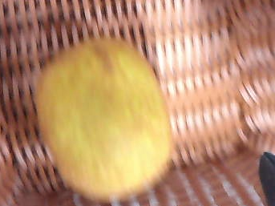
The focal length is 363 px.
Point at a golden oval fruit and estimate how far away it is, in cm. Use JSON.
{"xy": [103, 119], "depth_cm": 14.7}
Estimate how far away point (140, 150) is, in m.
0.148
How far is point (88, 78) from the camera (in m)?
0.144
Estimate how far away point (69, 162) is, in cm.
15.1
